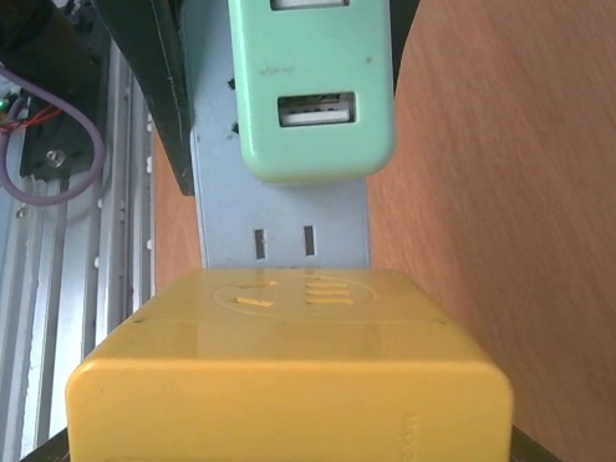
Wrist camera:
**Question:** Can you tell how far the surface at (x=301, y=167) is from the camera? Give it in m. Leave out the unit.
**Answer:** 0.08

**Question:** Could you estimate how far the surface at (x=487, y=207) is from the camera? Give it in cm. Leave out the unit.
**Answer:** 30

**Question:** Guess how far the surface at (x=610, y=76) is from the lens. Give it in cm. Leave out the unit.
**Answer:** 32

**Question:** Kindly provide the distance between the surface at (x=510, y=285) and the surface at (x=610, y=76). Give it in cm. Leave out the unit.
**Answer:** 16

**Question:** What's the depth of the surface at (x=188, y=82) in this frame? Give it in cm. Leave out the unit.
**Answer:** 12

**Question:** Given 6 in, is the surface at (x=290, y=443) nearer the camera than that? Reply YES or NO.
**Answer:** YES

